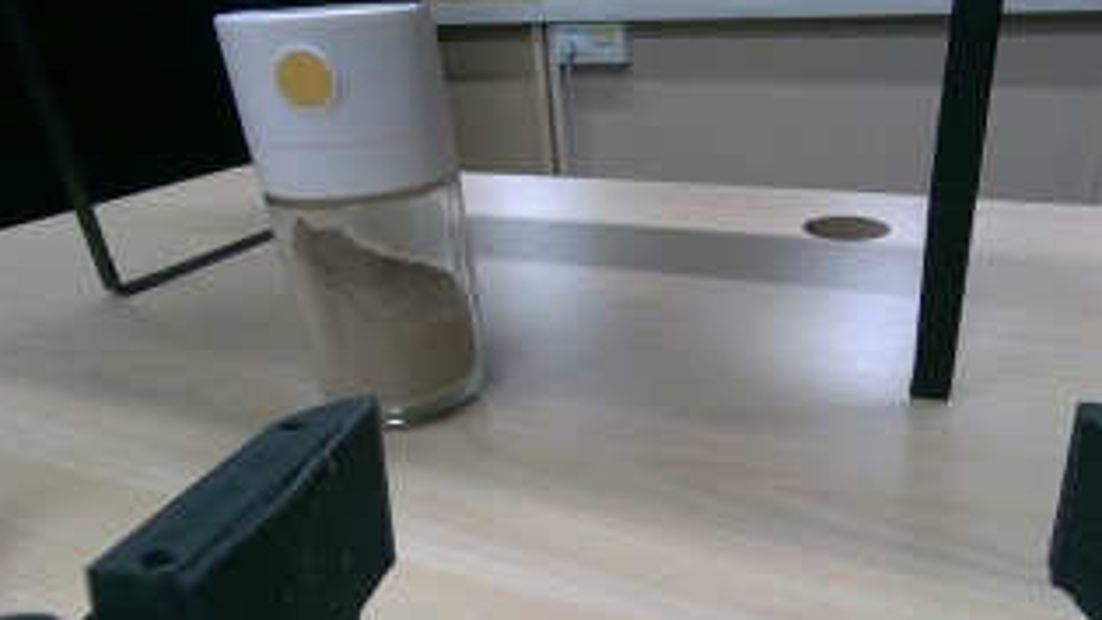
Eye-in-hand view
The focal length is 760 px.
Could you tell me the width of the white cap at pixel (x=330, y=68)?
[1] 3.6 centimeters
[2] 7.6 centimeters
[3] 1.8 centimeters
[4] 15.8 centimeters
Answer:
[2] 7.6 centimeters
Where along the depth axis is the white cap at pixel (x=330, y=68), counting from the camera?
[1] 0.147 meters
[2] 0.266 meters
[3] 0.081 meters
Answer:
[2] 0.266 meters
